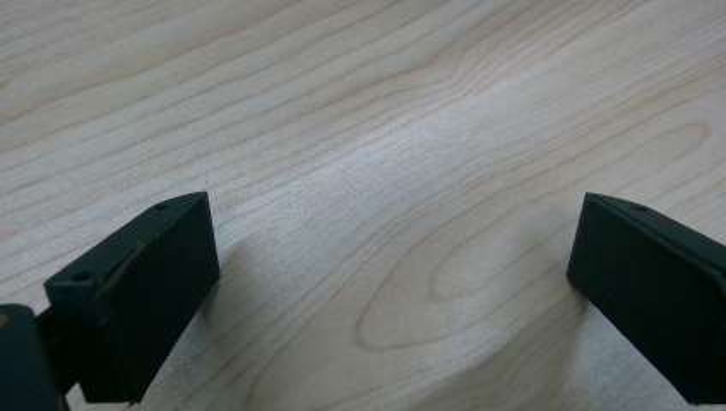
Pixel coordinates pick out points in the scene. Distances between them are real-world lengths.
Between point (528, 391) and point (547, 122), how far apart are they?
0.052m

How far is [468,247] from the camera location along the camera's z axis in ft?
0.214

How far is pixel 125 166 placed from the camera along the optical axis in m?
0.071

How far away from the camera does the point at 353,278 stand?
0.062 m

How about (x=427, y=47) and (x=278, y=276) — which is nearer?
(x=278, y=276)

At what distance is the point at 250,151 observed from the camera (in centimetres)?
7.3

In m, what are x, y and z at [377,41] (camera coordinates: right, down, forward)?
(0.003, -0.038, 0.086)

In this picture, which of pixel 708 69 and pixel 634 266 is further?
pixel 708 69

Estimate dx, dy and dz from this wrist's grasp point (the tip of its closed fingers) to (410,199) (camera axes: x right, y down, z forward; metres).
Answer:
(-0.001, -0.009, -0.045)

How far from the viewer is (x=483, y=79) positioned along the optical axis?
81 mm

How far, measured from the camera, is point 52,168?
71 mm

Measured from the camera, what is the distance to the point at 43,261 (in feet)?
0.207

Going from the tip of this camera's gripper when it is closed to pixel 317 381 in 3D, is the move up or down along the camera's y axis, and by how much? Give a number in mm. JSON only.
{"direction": "down", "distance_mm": 19}

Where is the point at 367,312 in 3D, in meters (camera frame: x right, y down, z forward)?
(0.001, 0.017, 0.060)

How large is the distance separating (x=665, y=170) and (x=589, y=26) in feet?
0.132

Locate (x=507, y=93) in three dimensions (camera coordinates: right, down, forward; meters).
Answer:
(0.031, -0.024, 0.080)

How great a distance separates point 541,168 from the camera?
72 millimetres

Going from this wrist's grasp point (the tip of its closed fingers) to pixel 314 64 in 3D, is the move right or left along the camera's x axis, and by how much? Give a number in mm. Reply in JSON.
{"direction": "left", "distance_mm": 20}

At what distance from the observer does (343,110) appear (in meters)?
0.077

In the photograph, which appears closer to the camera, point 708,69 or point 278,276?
point 278,276

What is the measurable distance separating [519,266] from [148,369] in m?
0.056

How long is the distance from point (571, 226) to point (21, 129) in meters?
0.109

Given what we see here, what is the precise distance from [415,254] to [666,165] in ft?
0.179

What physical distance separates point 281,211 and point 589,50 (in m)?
0.079

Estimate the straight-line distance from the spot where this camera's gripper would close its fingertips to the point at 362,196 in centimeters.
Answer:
4.7
